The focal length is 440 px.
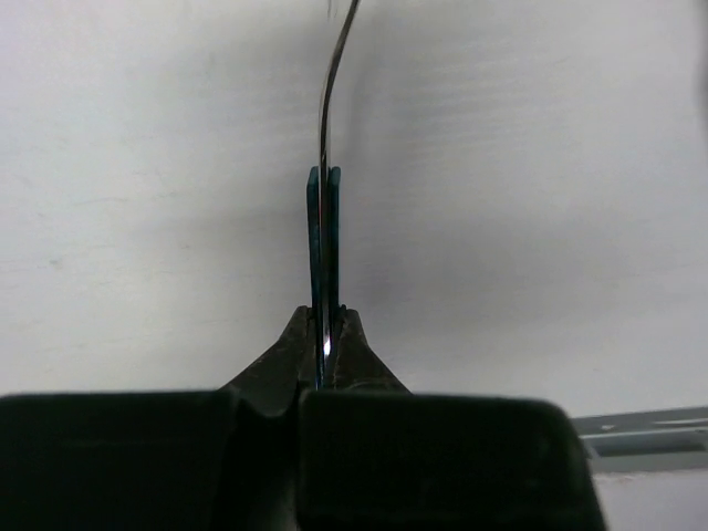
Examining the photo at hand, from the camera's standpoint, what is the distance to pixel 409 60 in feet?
0.42

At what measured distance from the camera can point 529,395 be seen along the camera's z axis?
215 millimetres

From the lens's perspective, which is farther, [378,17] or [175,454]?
[378,17]

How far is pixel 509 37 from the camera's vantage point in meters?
0.12

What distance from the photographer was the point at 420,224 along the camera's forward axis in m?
0.16

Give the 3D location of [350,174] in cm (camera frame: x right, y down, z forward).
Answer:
(0.2, -3.3, 14.9)

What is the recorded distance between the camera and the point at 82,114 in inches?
5.43

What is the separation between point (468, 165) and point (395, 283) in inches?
2.15

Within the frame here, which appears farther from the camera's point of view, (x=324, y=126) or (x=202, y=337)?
(x=202, y=337)

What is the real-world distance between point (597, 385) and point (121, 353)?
0.754ft

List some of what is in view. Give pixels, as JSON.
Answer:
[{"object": "handle", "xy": [325, 237]}]

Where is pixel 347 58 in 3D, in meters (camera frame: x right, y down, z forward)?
(0.001, -0.062, 0.127)

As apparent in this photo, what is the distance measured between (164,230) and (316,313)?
0.07 meters

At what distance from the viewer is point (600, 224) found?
0.518 feet

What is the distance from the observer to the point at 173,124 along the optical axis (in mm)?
140

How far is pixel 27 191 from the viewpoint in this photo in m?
0.15

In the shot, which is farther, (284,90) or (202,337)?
(202,337)

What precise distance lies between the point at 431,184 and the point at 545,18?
0.187 ft
